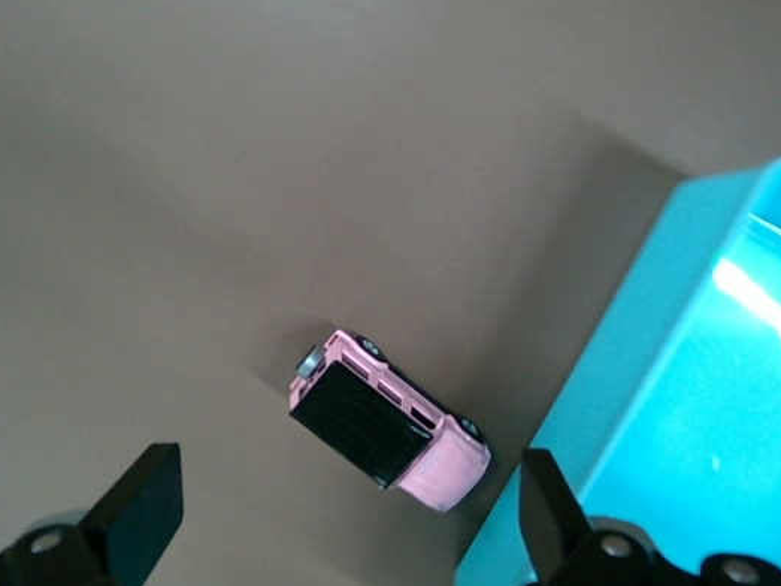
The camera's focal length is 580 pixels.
- To push the turquoise bin at <707, 422> off the farther of the photo's left and right edges, which side of it do I poke, right or left?
- Right
- A card covers exactly one half of the image, left or right. Which half must it be if the part of the turquoise bin at <707, 422> is hidden?
- Right
